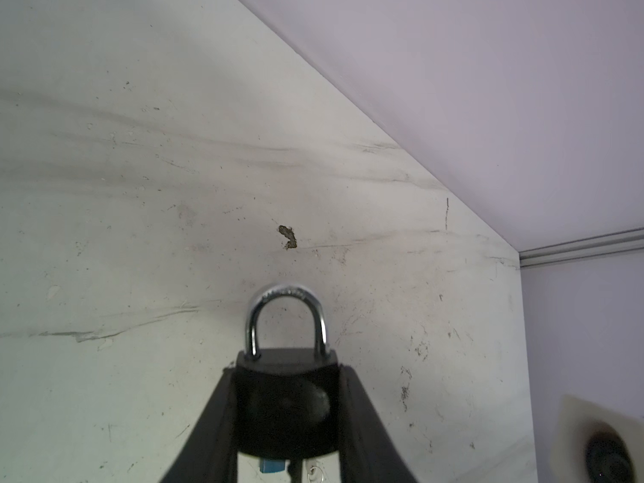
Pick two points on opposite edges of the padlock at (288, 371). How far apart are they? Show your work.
Physical size ~ 3.1 cm
Endpoints: (236, 370), (339, 373)
Size in pixels = sqrt((339 - 236)**2 + (373 - 370)**2) = 103 px
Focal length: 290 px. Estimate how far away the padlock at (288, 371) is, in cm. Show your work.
Distance = focal length * physical size / size in pixels = 290 * 3.1 / 103 = 8.7 cm
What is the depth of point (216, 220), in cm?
31.3
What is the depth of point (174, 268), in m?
0.277
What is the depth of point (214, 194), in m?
0.320
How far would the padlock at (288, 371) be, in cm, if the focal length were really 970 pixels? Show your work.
Distance = focal length * physical size / size in pixels = 970 * 3.1 / 103 = 29.2 cm
